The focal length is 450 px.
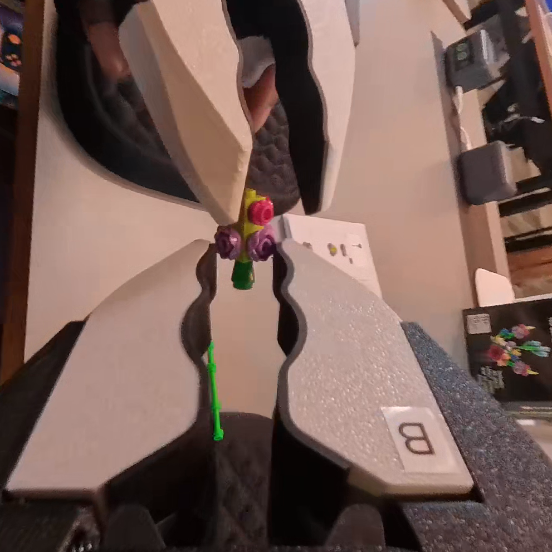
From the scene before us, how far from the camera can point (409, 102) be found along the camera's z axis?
582 mm

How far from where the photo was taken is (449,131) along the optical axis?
68.1 centimetres

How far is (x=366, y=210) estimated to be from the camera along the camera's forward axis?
0.443 m

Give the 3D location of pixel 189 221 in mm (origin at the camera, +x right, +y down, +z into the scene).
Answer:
(-53, -34, 271)

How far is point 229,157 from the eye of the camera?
0.115 m

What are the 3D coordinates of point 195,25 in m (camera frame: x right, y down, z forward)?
(-0.020, -0.061, 0.109)

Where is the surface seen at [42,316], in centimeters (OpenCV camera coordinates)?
(-10.5, 1.8, 19.5)

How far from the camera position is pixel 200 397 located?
0.076 m

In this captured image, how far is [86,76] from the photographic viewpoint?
21.5 centimetres

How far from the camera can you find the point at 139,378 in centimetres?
7.9

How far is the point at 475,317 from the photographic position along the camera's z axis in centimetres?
56.8

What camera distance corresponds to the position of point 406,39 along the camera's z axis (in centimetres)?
62.1
